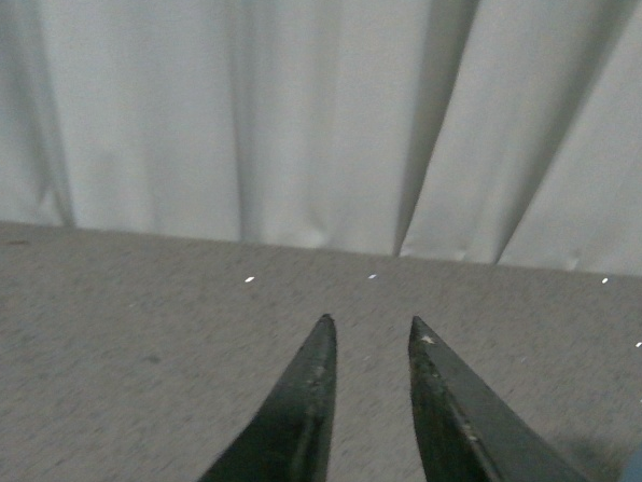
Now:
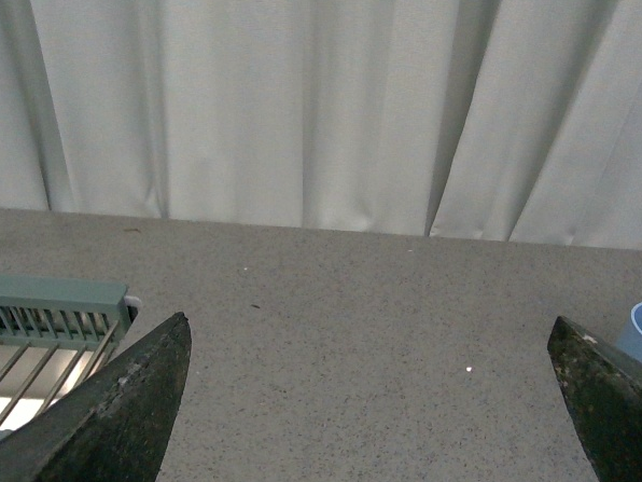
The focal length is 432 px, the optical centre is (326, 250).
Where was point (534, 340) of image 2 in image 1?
[525, 415]
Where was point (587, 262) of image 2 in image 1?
[593, 295]
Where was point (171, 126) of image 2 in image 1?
[60, 111]
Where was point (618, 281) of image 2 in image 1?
[632, 323]
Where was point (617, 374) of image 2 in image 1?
on the gripper
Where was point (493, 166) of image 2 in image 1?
[481, 173]
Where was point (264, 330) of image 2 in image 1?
[157, 398]
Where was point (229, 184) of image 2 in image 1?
[144, 188]
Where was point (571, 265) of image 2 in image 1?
[573, 299]
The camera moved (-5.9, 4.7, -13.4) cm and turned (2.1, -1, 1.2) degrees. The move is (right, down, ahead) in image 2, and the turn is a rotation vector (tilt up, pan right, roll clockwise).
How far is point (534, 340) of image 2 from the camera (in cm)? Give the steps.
Same point in image 1: (525, 415)
Lens distortion: small
Without the rotation = (525, 415) rotated by (-2.1, 1, -1.2) degrees = (541, 430)
Shift in y = 430 - 340 = 90 px
Pixels from centre = 430 - 250 = 180 px
Depth = (focal length * move down - pixels from centre * move ahead) / shift = (432 * 4.7 - 180 * (-13.4)) / 90 = (2030.4 - (-2412)) / 90 = 4442.4 / 90 = 49.4 cm
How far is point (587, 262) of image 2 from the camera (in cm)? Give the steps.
Same point in image 1: (593, 295)
Lens distortion: small
Without the rotation = (593, 295) rotated by (-2.1, 1, -1.2) degrees = (606, 306)
Shift in y = 306 - 262 = 44 px
Pixels from centre = 306 - 250 = 56 px
Depth = (focal length * move down - pixels from centre * move ahead) / shift = (432 * 4.7 - 56 * (-13.4)) / 44 = (2030.4 - (-750.4)) / 44 = 2780.8 / 44 = 63.2 cm
